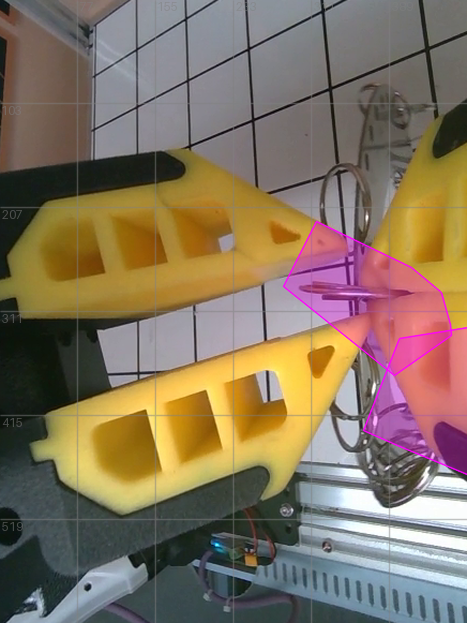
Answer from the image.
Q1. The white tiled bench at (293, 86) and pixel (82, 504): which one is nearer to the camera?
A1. Pixel (82, 504) is closer.

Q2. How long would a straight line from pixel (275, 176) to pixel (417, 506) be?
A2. The distance is about 37 cm.

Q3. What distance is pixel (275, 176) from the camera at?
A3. 49 cm, roughly.

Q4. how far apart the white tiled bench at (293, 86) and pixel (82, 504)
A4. My estimate is 52 cm.

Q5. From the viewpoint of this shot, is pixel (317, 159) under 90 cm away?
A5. Yep.

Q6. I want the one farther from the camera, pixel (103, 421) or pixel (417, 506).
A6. Pixel (417, 506), I'd say.

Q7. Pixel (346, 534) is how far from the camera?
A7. It's 41 cm away.

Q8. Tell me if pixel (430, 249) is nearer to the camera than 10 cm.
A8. Yep.

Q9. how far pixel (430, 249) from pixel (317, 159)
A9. roughly 43 cm

